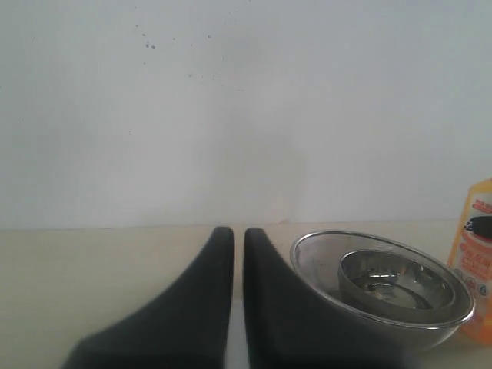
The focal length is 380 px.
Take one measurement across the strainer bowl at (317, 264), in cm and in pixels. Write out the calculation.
Real span ≈ 22.1 cm
Edge pixels: (307, 234), (459, 327)
Span in pixels = √((459 − 307)² + (327 − 234)²) = 178 px
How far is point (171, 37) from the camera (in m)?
0.608
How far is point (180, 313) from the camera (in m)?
0.068
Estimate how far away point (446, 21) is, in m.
0.712
